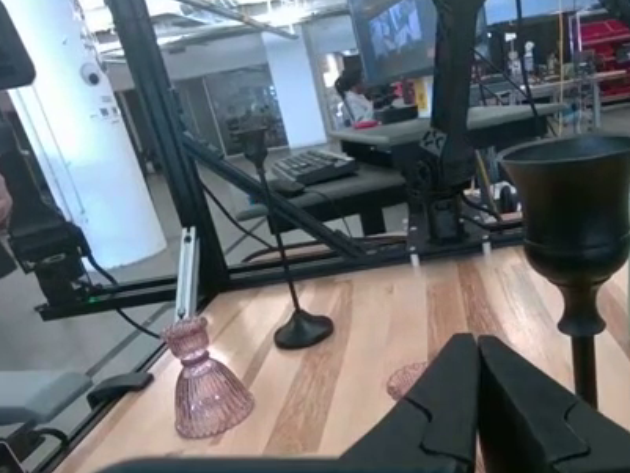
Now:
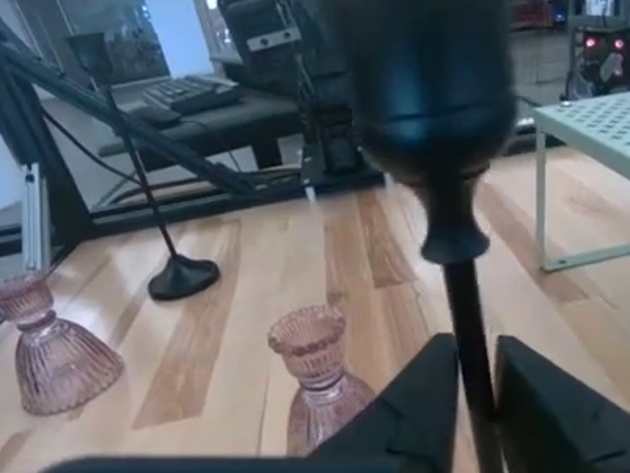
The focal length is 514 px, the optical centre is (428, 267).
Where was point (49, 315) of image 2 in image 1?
[205, 354]
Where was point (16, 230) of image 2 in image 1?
[171, 280]
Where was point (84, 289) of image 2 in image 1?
[220, 335]
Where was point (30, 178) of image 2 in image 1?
[188, 239]
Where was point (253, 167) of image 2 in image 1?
[360, 232]
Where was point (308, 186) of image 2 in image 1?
[413, 253]
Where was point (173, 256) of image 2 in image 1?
[297, 311]
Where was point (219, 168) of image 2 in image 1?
[336, 234]
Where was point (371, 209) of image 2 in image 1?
[470, 277]
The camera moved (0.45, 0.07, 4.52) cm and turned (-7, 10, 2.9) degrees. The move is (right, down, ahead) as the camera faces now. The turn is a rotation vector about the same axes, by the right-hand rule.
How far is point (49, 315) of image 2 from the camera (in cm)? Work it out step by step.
In image 1: (205, 354)
Lens distortion: small
Without the rotation = (205, 354) rotated by (7, -10, -2.9) degrees = (97, 310)
Parallax in x = 97 - 49 = 48 px
Pixels from centre = 97 - 428 = -331 px
Depth = (focal length * move right - pixels from centre * move ahead) / parallax = (514 * 0.45 - (-331) * 4.52) / 48 = (231.3 - (-1496.12)) / 48 = 1727.42 / 48 = 36.0 cm
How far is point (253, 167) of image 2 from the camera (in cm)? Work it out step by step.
In image 1: (360, 232)
Lens distortion: small
Without the rotation = (360, 232) rotated by (7, -10, -2.9) degrees = (260, 171)
Parallax in x = 260 - 253 = 7 px, too small to triangulate
Estimated depth ≈ 94.3 cm
